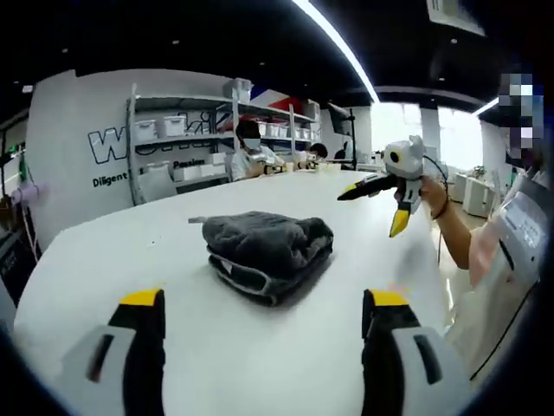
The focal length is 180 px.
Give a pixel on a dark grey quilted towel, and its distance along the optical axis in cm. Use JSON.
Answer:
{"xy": [268, 252], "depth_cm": 22.1}

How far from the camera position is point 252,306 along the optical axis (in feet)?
0.70

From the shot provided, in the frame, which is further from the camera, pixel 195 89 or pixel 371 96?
pixel 371 96

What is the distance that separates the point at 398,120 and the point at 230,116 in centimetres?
487.5

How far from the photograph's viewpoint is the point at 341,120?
186.8 centimetres

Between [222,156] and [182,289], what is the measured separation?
2724 millimetres

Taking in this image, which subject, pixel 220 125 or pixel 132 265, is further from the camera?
pixel 220 125

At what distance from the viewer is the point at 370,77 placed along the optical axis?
3.28 meters

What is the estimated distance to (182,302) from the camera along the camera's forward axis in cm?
21.3

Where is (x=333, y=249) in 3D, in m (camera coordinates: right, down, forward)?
(0.120, 0.080, 0.342)

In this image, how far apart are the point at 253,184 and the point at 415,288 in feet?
3.49

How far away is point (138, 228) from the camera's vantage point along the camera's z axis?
1.615 feet

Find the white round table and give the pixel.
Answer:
(104, 260)

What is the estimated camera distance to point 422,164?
24.0cm

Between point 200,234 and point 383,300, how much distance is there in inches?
17.28

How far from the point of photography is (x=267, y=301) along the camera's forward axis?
0.22 m

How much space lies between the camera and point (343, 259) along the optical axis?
11.94 inches

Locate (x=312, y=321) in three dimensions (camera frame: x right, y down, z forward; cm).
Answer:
(4.6, 13.4, 18.2)

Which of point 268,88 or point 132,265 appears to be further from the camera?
point 268,88
